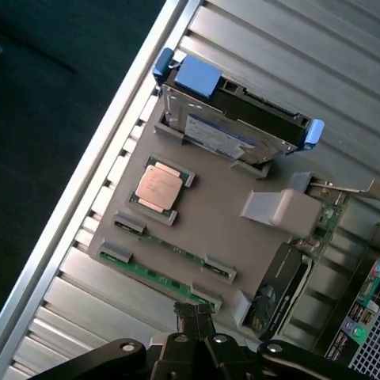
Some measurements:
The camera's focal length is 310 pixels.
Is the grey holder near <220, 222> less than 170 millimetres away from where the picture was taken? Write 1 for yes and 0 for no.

0

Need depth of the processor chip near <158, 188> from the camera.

339 millimetres

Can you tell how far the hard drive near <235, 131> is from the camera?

231 millimetres

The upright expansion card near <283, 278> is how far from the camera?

297 millimetres

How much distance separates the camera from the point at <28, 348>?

353 millimetres

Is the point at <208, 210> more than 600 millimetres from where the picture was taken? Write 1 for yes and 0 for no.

0

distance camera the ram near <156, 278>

334 millimetres

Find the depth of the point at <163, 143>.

355 millimetres

